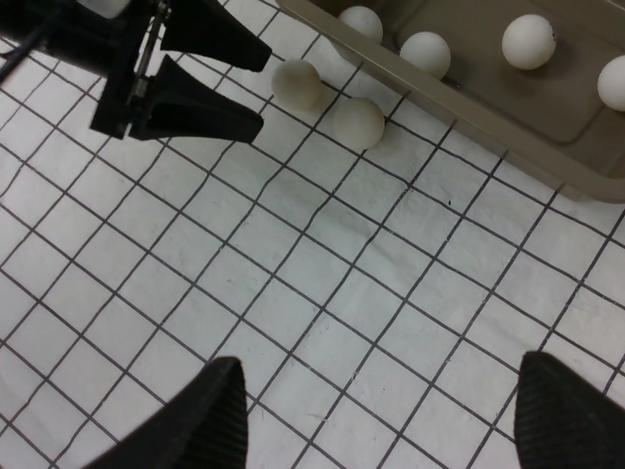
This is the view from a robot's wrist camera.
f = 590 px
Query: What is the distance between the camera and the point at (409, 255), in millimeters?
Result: 434 millimeters
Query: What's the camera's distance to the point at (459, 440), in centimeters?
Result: 38.6 centimeters
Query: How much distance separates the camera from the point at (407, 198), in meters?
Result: 0.449 meters
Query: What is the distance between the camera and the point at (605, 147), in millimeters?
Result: 436 millimeters
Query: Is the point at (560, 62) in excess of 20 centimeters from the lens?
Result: yes
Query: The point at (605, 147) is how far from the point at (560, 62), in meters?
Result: 0.081 meters
